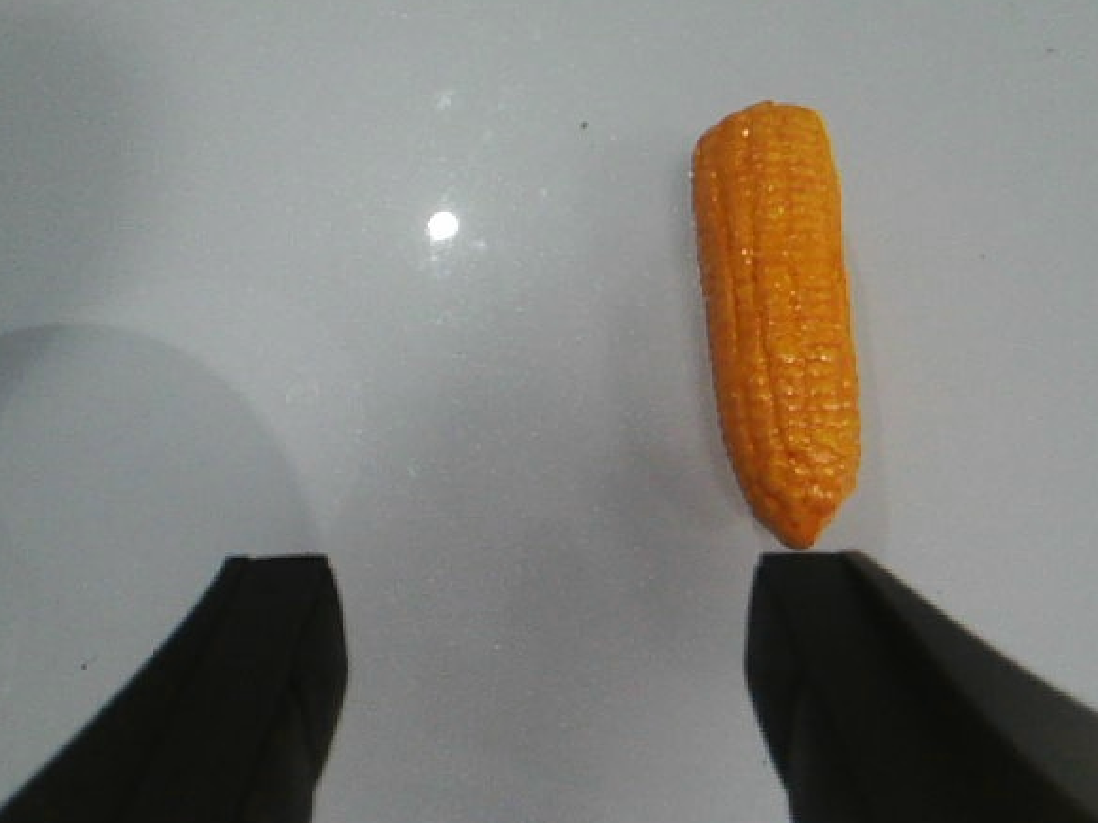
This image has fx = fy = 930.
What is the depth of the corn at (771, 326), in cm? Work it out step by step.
Actual size ≈ 3.9 cm
Edge pixels: (708, 334), (849, 317)
Apparent size = √((849 − 708)² + (334 − 317)²) = 142 px
Depth = focal length × actual size / apparent size = 930 × 3.9 / 142 = 25.5 cm
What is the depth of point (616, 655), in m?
0.28
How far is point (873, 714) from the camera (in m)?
0.09
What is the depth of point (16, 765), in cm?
28.8
